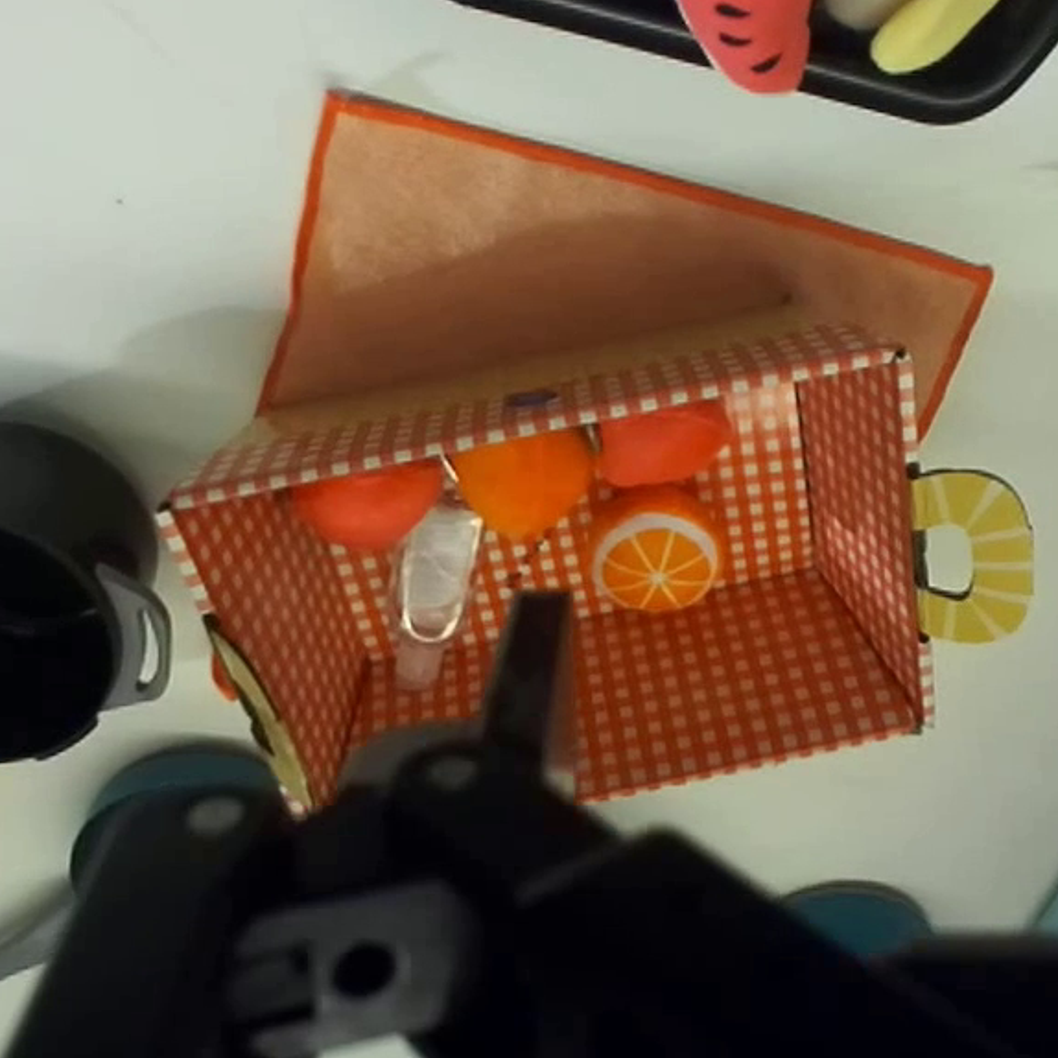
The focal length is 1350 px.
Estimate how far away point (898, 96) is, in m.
0.49
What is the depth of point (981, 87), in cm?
49.6
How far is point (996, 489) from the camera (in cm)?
49.3
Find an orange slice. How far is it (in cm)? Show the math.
Pixel: (657, 546)
Endpoints: (588, 549), (723, 549)
Span in the image = 723 − 588 = 135 px
Real span ≈ 5.5 cm
Depth = focal length × real span ÷ span in the image = 1350 × 5.5 ÷ 135 = 55.0 cm
